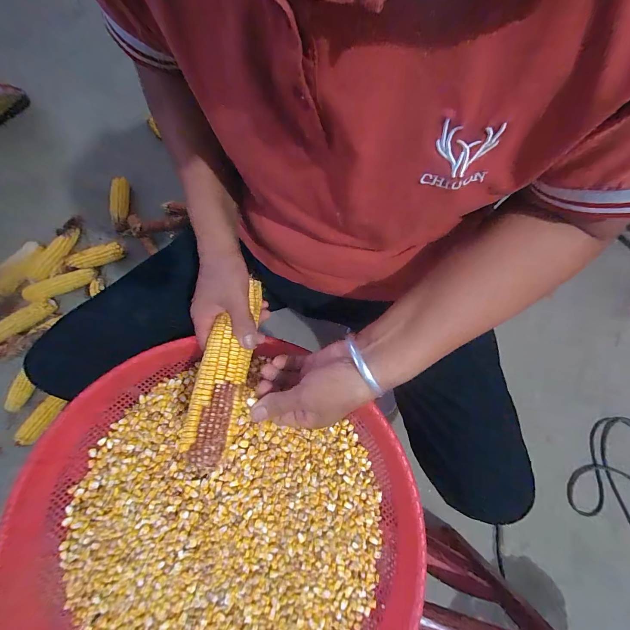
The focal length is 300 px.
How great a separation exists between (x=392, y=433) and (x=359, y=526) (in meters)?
0.134

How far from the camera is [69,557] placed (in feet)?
1.215

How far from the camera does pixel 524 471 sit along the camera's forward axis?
1.346ft

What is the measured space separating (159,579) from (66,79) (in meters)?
1.916

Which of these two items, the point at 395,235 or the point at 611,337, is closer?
the point at 395,235

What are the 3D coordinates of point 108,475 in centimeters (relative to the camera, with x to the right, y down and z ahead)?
(-26.6, 20.7, 38.9)

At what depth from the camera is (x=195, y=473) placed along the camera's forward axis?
0.383 m

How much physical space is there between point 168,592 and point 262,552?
11.9 centimetres

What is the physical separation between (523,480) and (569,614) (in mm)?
630

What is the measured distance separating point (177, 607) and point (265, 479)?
17.4 centimetres

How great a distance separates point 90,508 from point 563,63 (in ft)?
1.897

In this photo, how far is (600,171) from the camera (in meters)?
0.179

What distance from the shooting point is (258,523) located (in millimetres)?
361

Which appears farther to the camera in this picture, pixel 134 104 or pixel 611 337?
pixel 134 104

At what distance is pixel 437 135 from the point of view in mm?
172

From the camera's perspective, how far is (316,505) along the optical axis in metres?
0.384

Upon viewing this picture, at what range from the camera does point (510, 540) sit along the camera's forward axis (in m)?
0.709

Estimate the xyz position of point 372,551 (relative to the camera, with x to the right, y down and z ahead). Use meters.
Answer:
(0.072, 0.300, 0.384)

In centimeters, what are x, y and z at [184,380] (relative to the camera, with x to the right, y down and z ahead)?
(-18.0, 9.1, 41.9)

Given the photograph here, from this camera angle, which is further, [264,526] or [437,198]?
[264,526]

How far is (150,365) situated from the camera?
39.1 centimetres

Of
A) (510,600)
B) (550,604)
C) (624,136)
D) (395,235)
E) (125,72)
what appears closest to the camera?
(624,136)

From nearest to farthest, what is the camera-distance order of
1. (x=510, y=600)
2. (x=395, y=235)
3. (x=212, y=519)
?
1. (x=395, y=235)
2. (x=212, y=519)
3. (x=510, y=600)
